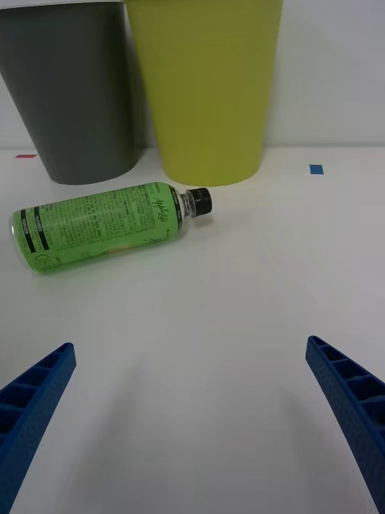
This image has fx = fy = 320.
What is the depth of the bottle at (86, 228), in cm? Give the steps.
Physical size ≈ 20.2 cm
Edge pixels: (15, 244), (211, 202)
Size in pixels = √((211 - 15)² + (244 - 202)²) = 200 px
Distance = focal length × physical size / size in pixels = 320 × 20.2 / 200 = 32.3 cm
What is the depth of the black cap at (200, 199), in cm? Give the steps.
Physical size ≈ 2.8 cm
Edge pixels: (198, 189), (204, 214)
Size in pixels = √((204 - 198)² + (214 - 189)²) = 26 px
Distance = focal length × physical size / size in pixels = 320 × 2.8 / 26 = 34.5 cm
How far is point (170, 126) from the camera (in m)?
0.423
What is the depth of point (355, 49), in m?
0.472
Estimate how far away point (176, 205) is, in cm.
32.9
